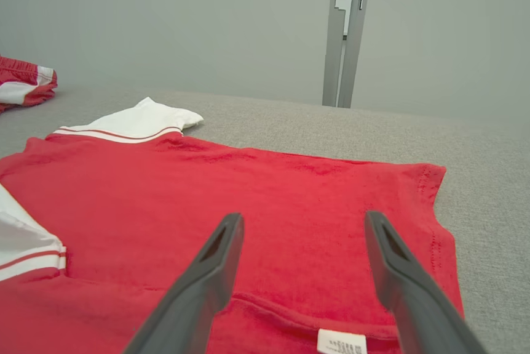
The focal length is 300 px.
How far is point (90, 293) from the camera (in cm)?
19.8
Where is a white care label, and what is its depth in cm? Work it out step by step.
Position in the image: (344, 348)
Opposite edges: (318, 336), (367, 353)
Apparent size = √((367 - 318)² + (353 - 336)²) = 52 px
Real size ≈ 2.6 cm
Depth = focal length × real size / apparent size = 300 × 2.6 / 52 = 15.0 cm
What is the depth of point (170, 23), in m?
0.731
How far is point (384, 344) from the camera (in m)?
0.175
